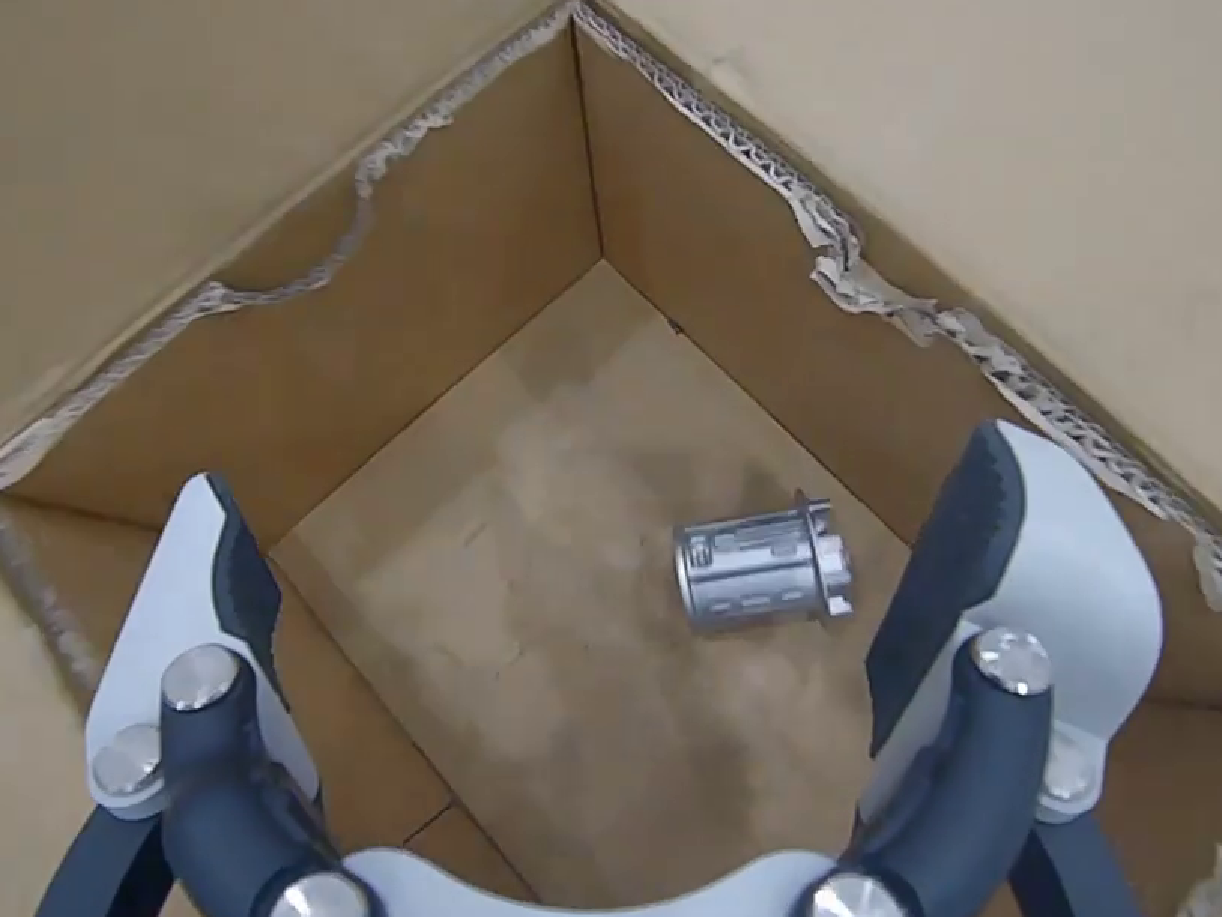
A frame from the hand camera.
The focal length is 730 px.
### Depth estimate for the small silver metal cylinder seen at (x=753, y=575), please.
29.1 cm

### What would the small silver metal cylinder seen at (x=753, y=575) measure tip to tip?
6.9 cm

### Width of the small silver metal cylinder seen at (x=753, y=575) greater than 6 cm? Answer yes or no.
no

